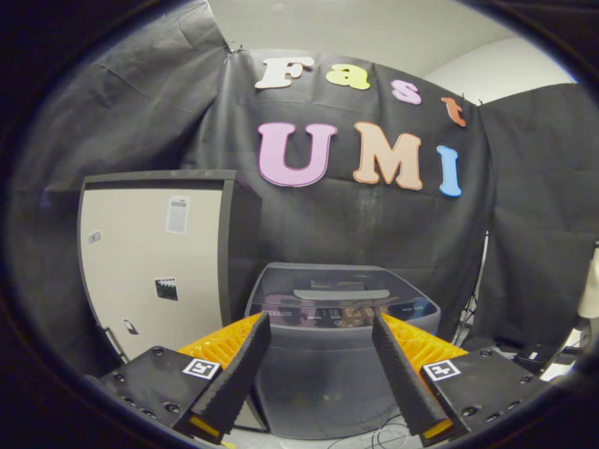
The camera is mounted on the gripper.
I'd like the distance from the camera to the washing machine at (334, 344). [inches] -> approximately 9.9 in
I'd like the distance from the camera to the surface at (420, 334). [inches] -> approximately 3.6 in
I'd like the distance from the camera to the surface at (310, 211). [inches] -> approximately 30.7 in
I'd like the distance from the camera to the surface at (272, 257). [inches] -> approximately 30.8 in
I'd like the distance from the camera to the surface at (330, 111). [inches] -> approximately 30.5 in
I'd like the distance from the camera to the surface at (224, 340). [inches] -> approximately 3.9 in
